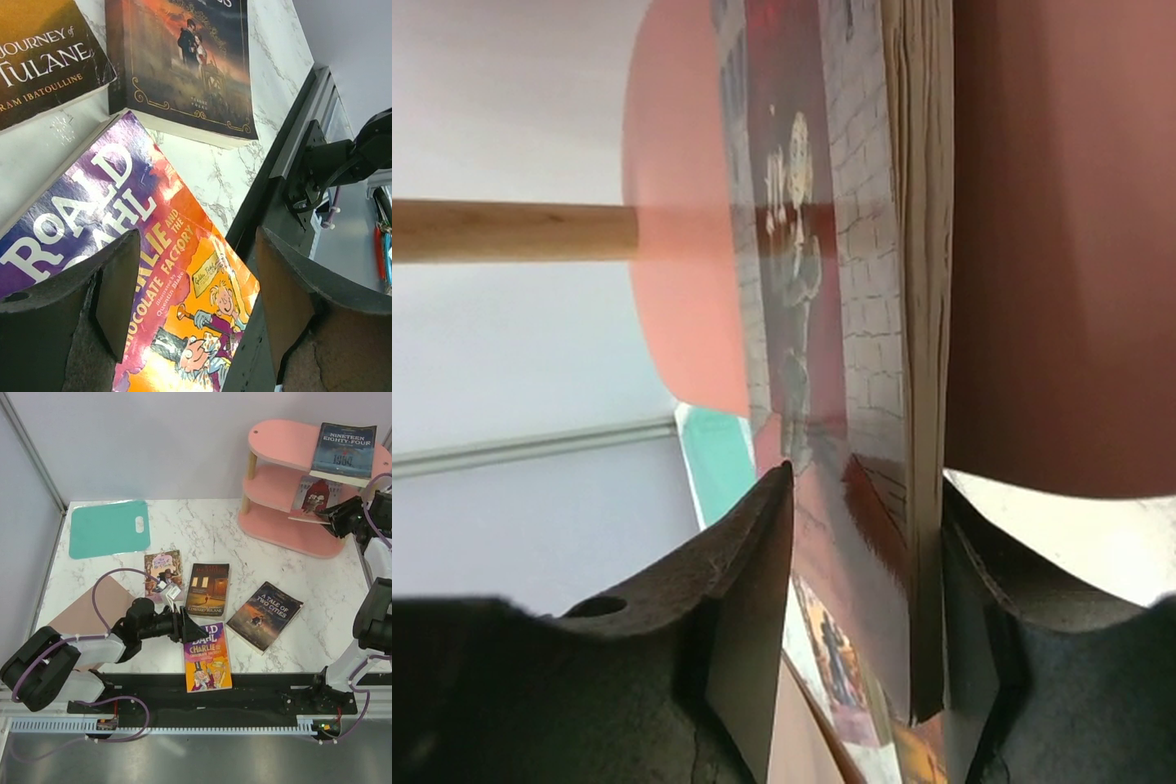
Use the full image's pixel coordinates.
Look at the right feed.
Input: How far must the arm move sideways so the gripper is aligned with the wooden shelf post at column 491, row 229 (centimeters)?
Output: Roughly 18 cm left for the wooden shelf post at column 491, row 229.
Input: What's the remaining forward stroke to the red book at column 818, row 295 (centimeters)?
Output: 3 cm in the pointing direction.
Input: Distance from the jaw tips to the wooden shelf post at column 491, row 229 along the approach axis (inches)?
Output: It's 7 in.
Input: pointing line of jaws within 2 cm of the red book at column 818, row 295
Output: No
